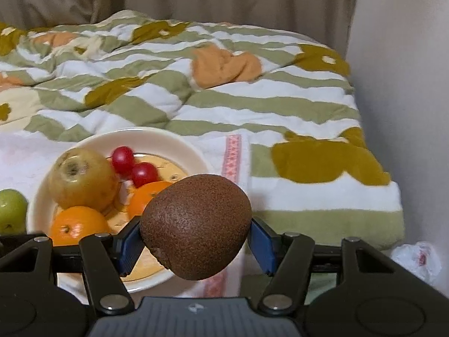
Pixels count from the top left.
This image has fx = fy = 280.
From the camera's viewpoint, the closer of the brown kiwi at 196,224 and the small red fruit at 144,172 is the brown kiwi.
